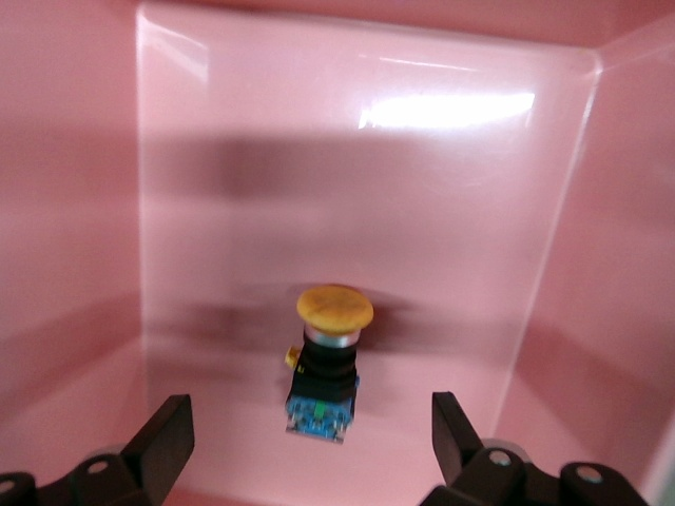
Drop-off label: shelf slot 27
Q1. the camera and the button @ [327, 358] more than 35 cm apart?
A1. no

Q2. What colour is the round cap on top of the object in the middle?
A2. Yellow-orange

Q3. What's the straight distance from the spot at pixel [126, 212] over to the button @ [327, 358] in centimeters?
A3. approximately 13.3 cm

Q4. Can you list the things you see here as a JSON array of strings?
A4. ["push button switch", "pink bin", "black gripper fingers"]

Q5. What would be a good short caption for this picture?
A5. Push button switch in a pink bin

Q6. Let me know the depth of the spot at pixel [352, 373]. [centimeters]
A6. approximately 21.3 cm

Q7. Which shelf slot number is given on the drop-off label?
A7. The label gives shelf slot 27.

